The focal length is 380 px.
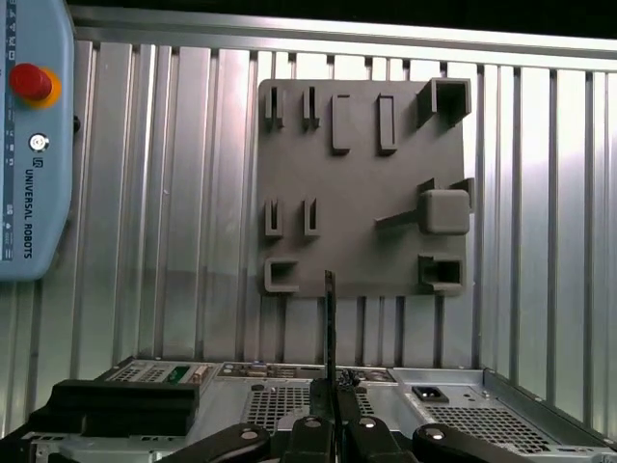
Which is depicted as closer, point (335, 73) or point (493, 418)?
point (493, 418)

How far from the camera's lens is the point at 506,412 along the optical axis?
1.013 ft

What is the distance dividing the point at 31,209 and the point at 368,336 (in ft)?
1.092

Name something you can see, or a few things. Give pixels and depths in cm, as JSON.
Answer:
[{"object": "pale blue pendant", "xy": [34, 145], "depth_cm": 33.5}]

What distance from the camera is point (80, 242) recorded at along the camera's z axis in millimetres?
371

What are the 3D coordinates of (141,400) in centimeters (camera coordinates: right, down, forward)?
(-10.3, 10.2, 23.5)

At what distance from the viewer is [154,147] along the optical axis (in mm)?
378

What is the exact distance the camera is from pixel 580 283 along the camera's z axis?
1.291ft

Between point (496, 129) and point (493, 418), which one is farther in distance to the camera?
point (496, 129)

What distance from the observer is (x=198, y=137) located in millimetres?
380

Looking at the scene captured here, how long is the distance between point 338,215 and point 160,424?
0.234 meters

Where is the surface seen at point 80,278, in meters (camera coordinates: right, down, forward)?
(-0.221, 0.041, 0.370)

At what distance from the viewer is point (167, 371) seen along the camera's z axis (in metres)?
0.326

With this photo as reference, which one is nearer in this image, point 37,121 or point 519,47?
point 37,121

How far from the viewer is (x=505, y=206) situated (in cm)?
39.3

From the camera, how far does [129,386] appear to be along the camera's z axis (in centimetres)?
24.2

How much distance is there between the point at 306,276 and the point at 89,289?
0.212 metres

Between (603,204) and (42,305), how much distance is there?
57.8 centimetres
